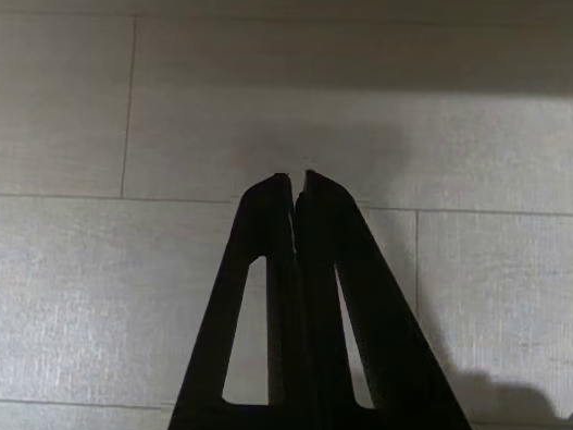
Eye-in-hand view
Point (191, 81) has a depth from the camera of 72.1 centimeters.
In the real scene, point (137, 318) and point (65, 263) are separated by 8.9 centimeters, point to point.
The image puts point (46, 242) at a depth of 68.1 centimeters.
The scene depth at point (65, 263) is 67.7 centimeters.
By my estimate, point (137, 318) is 67.0 centimeters from the camera.
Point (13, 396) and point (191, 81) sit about 35.4 centimeters from each other.
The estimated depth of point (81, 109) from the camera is 71.1 centimeters.
